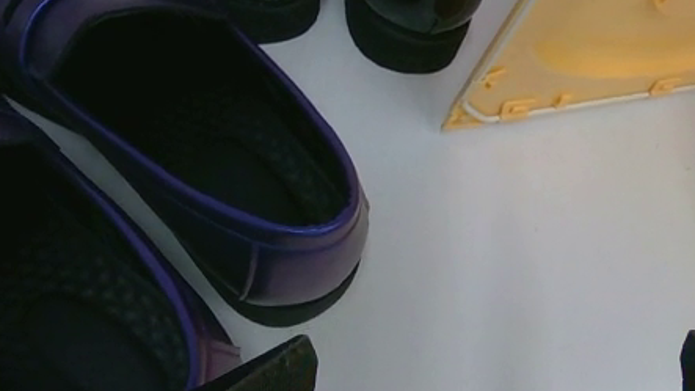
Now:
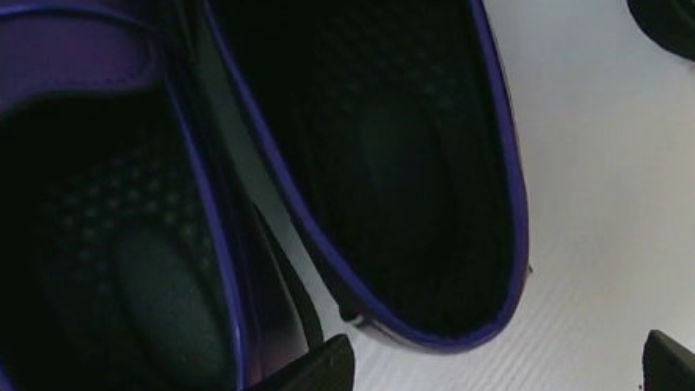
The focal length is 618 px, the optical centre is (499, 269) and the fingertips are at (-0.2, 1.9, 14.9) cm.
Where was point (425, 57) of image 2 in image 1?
[231, 114]
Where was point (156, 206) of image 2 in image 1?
[54, 284]
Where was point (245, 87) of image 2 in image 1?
[106, 130]
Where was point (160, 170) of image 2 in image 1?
[48, 256]
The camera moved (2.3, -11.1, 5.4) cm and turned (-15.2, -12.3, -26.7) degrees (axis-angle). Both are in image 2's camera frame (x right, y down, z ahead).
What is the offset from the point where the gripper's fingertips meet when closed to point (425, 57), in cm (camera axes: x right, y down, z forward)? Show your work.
Same point in image 1: (231, 114)
Lens distortion: small
Without the rotation = (231, 114) rotated by (15.2, 12.3, 26.7) degrees = (491, -144)
Disparity in y = -144 - 57 = -201 px
Pixels from centre = -144 - 269 = -413 px
Depth = (focal length * move down - pixels from centre * move ahead) / disparity = (618 * (-11.1) - (-413) * 5.4) / (-201) = (-6859.8 - (-2230.2)) / (-201) = -4629.6 / (-201) = 23.0 cm
Right of the camera = (x - centre x) * depth / focal length = (425 - 499) * 23.0 / 618 = -2.8 cm
Down from the camera = (y - centre y) * depth / focal length = (57 - 269) * 23.0 / 618 = -7.9 cm
From the fingertips = (right, down, depth) - fingertips = (-2.8, -7.9, 23.0) - (-0.2, 1.9, 14.9) = (-2.6, -9.8, 8.1) cm
Is that point where the fingertips would close? no
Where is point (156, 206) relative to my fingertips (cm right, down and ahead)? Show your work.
Same point in image 1: (54, 284)
Lens distortion: small
Without the rotation = (54, 284) rotated by (15.2, 12.3, 26.7) degrees = (279, -35)
Disparity in y = -35 - 206 = -241 px
Pixels from centre = -35 - 269 = -304 px
Depth = (focal length * move down - pixels from centre * move ahead) / disparity = (618 * (-11.1) - (-304) * 5.4) / (-241) = (-6859.8 - (-1641.6)) / (-241) = -5218.2 / (-241) = 21.7 cm
Right of the camera ≈ -12.2 cm
Down from the camera ≈ -2.2 cm
From the fingertips = (right, down, depth) - fingertips = (-12.2, -2.2, 21.7) - (-0.2, 1.9, 14.9) = (-12.0, -4.1, 6.8) cm
Is that point where the fingertips would close? no
